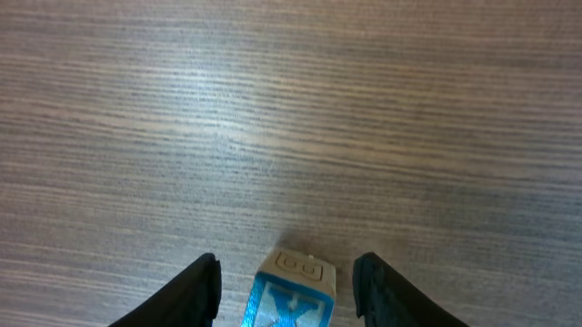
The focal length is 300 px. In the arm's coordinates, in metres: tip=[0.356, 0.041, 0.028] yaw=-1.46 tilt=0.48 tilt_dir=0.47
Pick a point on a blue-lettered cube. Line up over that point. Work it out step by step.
Blue-lettered cube: pixel (292, 298)
Where the gripper would land: (304, 239)
Offset right in the picture: about 0.001 m
Offset up in the picture: about -0.013 m
Picture right, in the arm's axes = (cos(yaw), sin(yaw)) = (cos(-1.46), sin(-1.46)) = (0.111, -0.994)
Picture up, in the arm's axes = (-sin(yaw), cos(yaw)) = (0.994, 0.111)
Move = offset right * picture right + offset up * picture up = 0.001 * (0.111, -0.994) + (-0.013) * (0.994, 0.111) = (-0.013, -0.002) m
Target = tip + move = (0.356, 0.041) + (-0.013, -0.002) = (0.343, 0.039) m
Length of the move = sqrt((-0.013)^2 + (-0.002)^2) = 0.013 m
Lined up already (within 0.02 m)? 0.013 < 0.02, so yes
